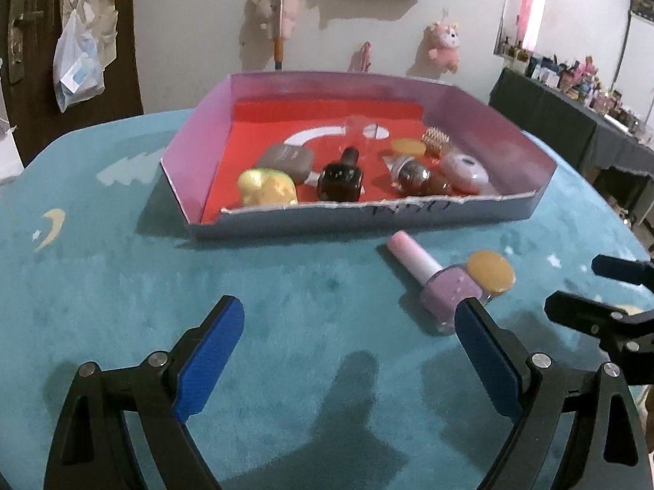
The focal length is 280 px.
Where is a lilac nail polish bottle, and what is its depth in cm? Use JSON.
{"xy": [435, 280], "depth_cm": 16.3}
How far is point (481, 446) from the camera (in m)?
0.101
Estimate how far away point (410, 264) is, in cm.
18.0
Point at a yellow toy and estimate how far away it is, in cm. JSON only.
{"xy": [267, 188], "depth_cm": 16.6}
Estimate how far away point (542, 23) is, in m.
1.020
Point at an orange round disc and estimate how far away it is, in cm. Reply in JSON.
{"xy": [490, 271], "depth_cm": 17.3}
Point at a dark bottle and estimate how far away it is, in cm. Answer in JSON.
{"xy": [341, 177], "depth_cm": 22.6}
